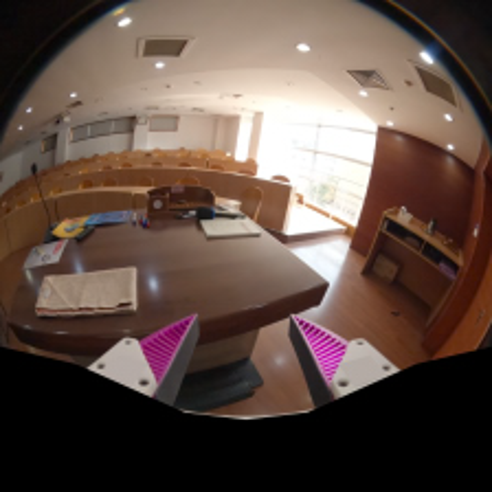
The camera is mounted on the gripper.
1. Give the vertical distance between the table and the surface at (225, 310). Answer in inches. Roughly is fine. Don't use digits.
zero inches
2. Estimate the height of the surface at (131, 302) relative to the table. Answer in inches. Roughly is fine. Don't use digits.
one inch
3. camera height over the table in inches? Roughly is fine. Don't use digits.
fifteen inches
